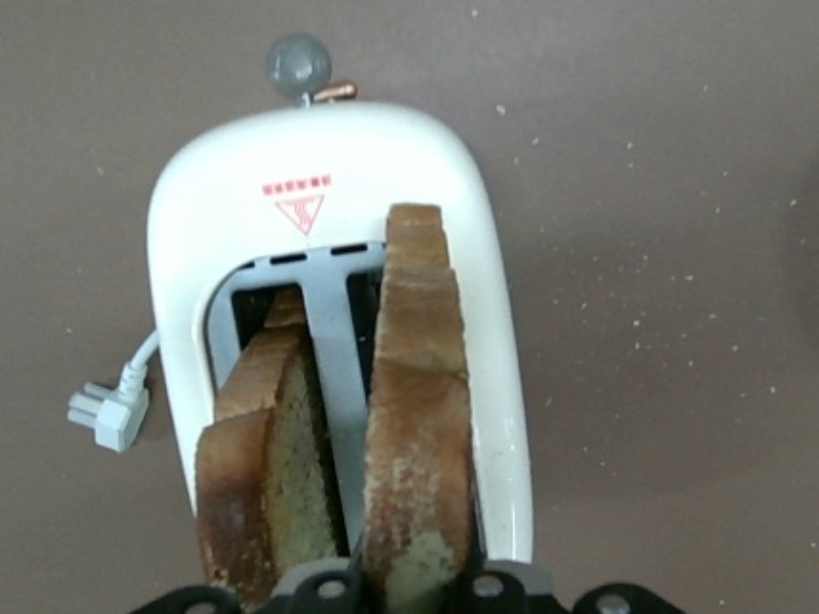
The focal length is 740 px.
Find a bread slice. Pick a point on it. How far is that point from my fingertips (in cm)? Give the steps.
Where the fingertips would meet: at (424, 529), depth ≈ 16.4 cm
Bread slice: at (420, 437), depth ≈ 11.7 cm
Ahead = object depth - fingertip depth = 11.7 - 16.4 = -4.7 cm
Right of the fingertips ≈ 0.2 cm
Down from the fingertips ≈ -3.3 cm
Total distance = √(ahead² + right² + down²) = √((-4.7)² + 0.2² + (-3.3)²) = 5.7 cm
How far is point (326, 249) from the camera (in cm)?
26.5
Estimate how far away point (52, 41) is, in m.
0.401
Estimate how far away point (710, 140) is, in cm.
42.6
